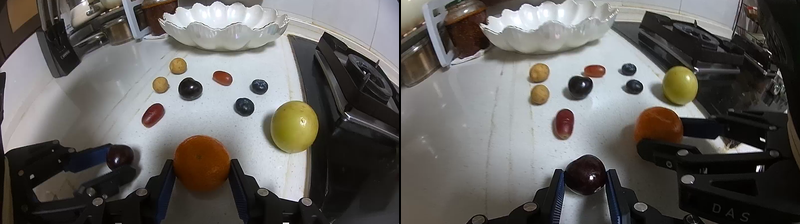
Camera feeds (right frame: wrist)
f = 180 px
Query: how wide the dark red cherry at (586, 178) is? Tell me briefly.
Result: 2.9 cm wide.
Query: Compute the depth of the dark red cherry at (586, 178) in camera coordinates. Tell me briefly.
Result: Depth: 11.0 cm.
